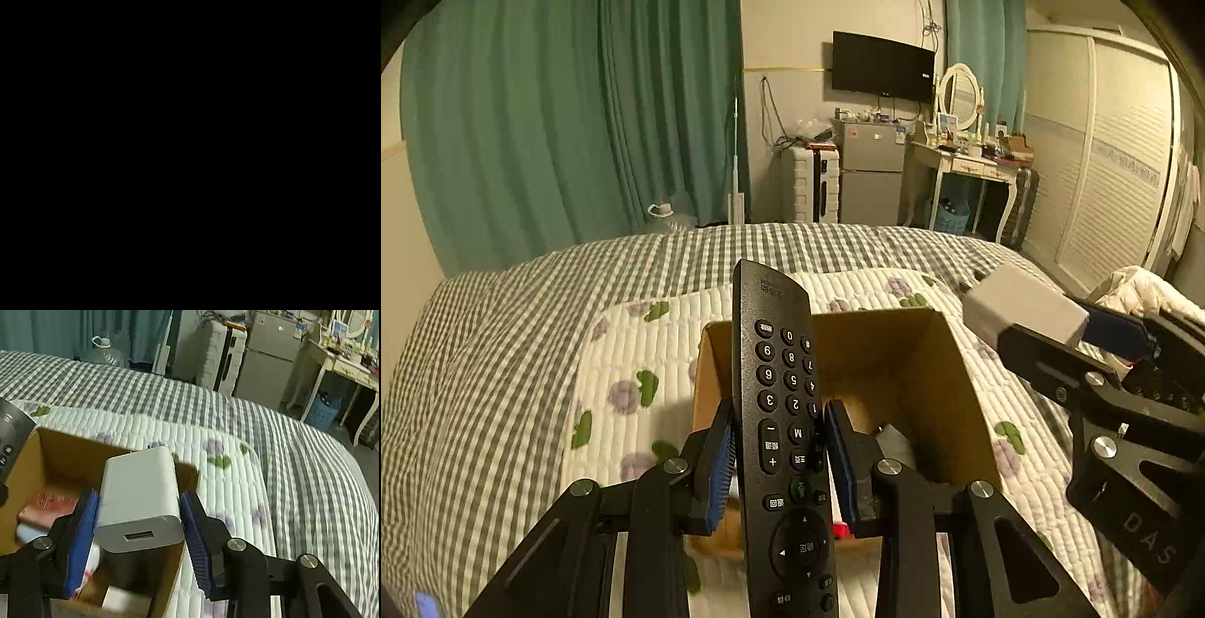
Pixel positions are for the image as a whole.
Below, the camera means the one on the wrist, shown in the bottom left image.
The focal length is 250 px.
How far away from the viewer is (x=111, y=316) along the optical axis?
6.341 feet

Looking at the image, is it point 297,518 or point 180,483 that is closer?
point 180,483

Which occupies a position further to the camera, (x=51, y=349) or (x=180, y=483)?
(x=51, y=349)

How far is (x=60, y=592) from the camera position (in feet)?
0.198

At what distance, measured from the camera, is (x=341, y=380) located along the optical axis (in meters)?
1.997

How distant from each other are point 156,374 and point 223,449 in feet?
6.026

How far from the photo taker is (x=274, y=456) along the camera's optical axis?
0.493 metres

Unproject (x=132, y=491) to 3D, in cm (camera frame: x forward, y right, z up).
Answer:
(11.6, -2.6, -1.3)

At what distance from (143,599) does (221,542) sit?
0.218 meters

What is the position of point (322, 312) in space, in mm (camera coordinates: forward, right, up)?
(1725, 1261, 1251)

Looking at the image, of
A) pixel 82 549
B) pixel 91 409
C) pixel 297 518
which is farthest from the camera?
pixel 91 409

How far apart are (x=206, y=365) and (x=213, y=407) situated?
134.0 centimetres

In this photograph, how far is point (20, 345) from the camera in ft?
3.836

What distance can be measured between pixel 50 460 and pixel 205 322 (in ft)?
6.169

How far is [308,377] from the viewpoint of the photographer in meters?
1.974

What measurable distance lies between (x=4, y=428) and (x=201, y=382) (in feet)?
6.059

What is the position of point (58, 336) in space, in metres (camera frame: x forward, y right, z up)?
(1.614, -1.016, 1.005)

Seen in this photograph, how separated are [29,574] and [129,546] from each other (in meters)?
0.059

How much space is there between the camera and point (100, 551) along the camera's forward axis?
0.969 feet

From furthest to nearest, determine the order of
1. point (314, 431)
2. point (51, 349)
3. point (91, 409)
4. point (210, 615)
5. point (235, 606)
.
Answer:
point (51, 349) > point (314, 431) > point (91, 409) > point (210, 615) > point (235, 606)

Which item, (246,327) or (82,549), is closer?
(82,549)

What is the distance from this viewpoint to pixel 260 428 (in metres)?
0.553

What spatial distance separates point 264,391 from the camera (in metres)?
1.925
